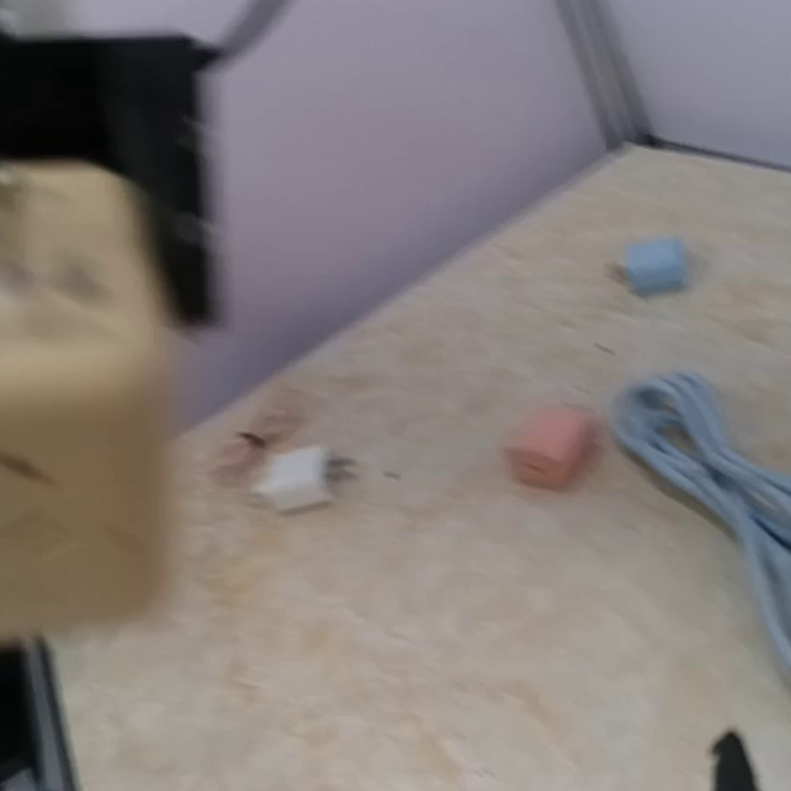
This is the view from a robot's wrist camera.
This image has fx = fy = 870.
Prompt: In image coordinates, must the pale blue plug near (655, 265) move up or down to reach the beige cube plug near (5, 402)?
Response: down

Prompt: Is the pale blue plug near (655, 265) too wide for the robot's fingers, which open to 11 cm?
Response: no

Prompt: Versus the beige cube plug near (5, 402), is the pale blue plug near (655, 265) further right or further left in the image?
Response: right

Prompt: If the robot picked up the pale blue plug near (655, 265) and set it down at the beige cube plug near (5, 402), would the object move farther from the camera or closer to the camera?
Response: closer

